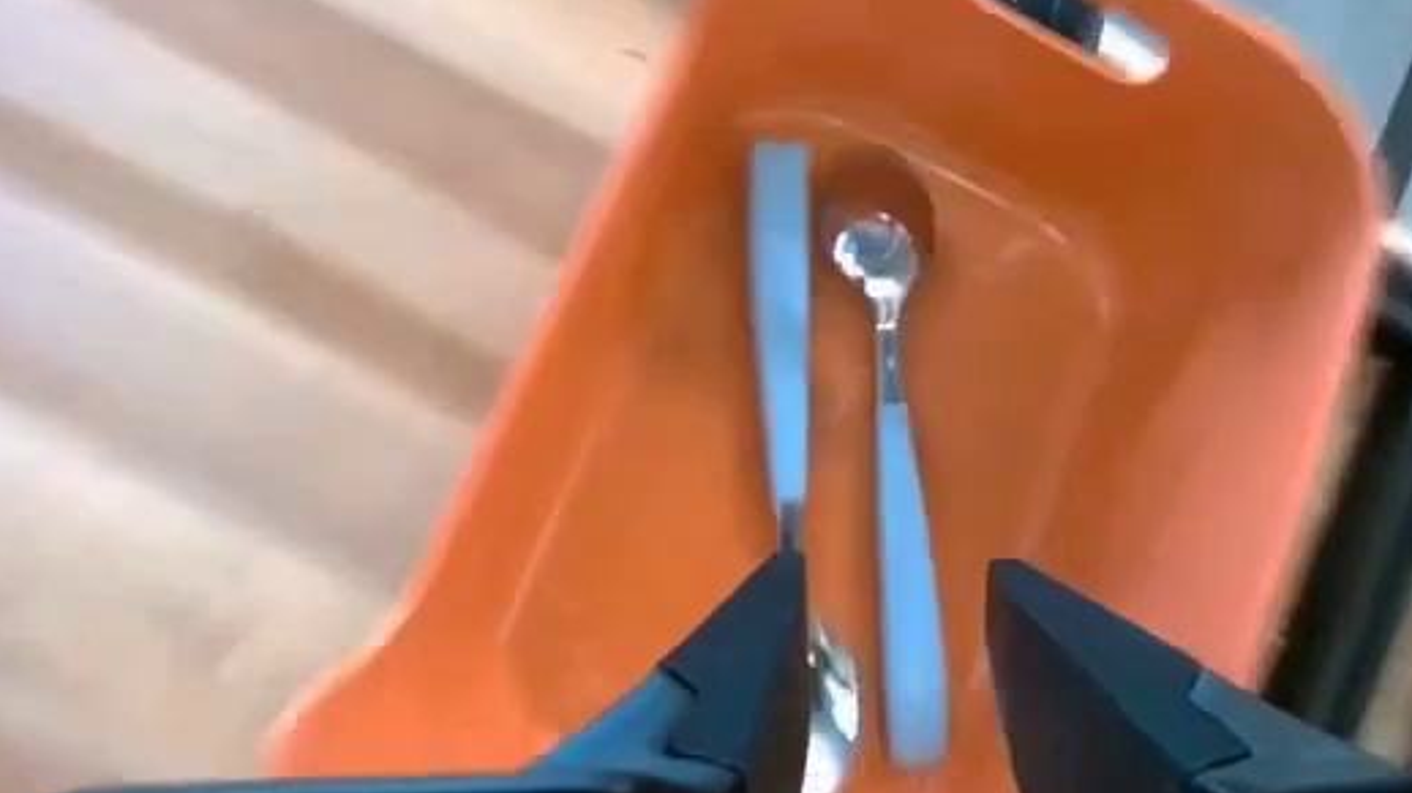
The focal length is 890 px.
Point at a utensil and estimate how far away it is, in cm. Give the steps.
Location: (870, 243)
Edges: (872, 213), (910, 768)
Size in pixels = sqrt((910 - 872)^2 + (768 - 213)^2) = 556 px
True size ≈ 13.9 cm
Depth = focal length * true size / size in pixels = 890 * 13.9 / 556 = 22.2 cm
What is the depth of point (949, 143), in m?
0.231
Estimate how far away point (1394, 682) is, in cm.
25.0
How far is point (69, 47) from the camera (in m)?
0.199
